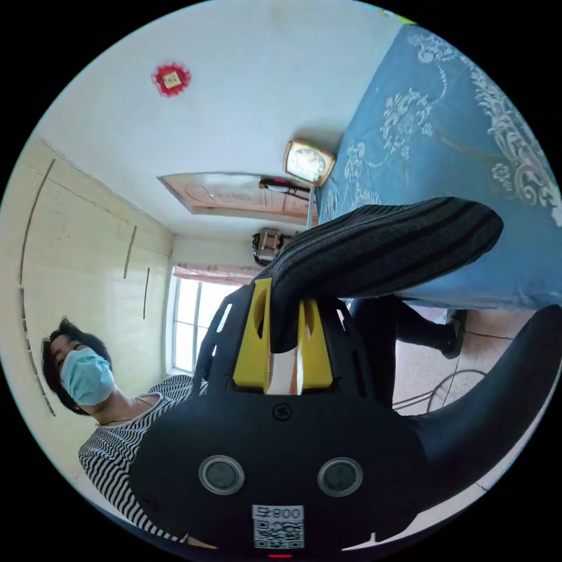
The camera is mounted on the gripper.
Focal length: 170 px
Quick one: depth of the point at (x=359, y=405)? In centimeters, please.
Approximately 4.5 centimeters.
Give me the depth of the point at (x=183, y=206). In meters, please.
Approximately 2.308 meters.
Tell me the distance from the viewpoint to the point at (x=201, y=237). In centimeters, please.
362.0 centimeters.
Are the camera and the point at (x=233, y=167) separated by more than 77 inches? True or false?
False.
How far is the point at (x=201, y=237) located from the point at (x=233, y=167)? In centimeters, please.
About 267.8 centimeters apart.
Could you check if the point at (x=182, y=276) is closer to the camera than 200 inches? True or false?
True.
